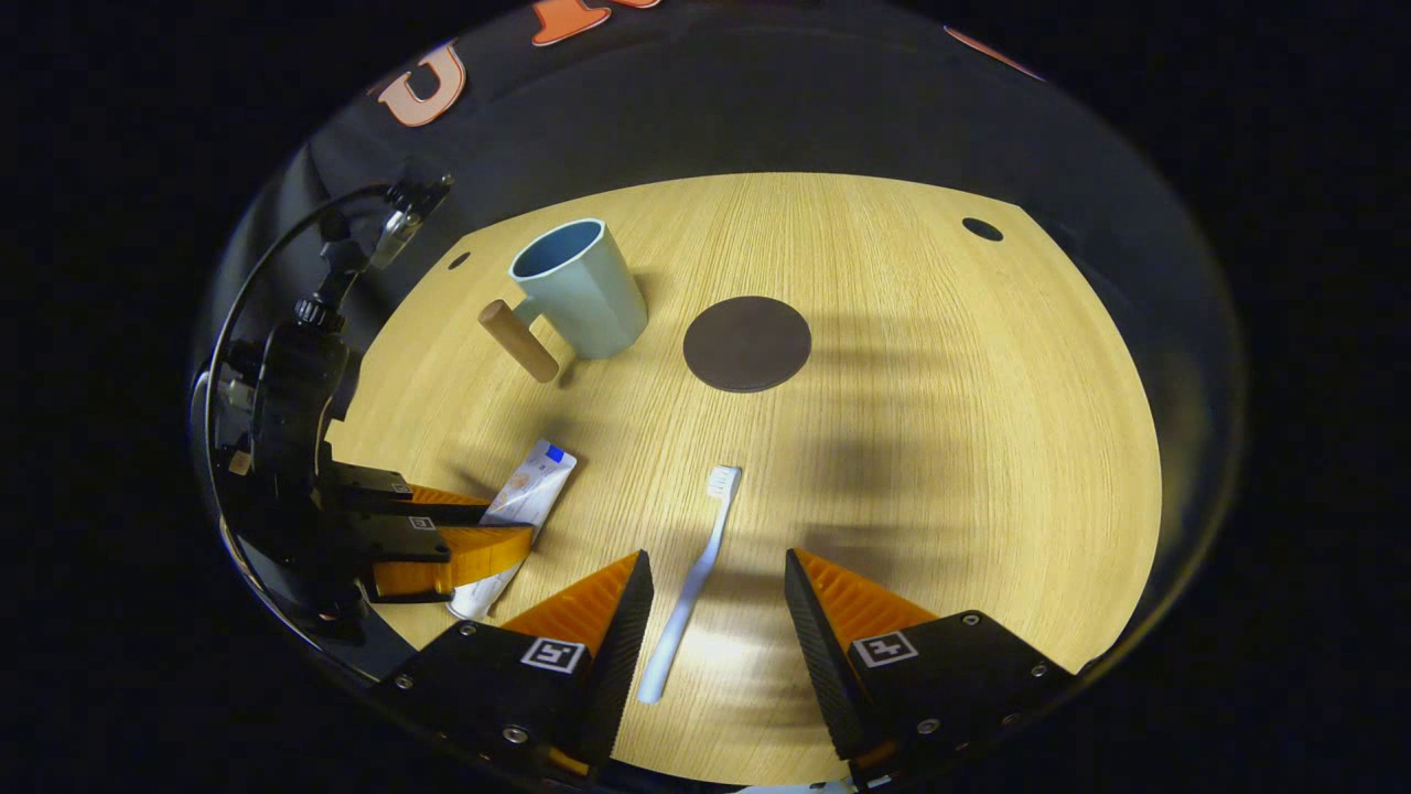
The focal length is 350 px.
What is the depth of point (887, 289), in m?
0.24
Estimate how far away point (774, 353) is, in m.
0.22
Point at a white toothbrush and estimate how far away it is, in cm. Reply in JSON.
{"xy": [722, 486], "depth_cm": 18.8}
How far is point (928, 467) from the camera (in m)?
0.17
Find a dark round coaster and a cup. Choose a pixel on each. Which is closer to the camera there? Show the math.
Dark round coaster: at (746, 345), depth: about 23.1 cm
Cup: at (570, 274), depth: about 18.5 cm
Compare the depths: 18.5 < 23.1
Answer: cup
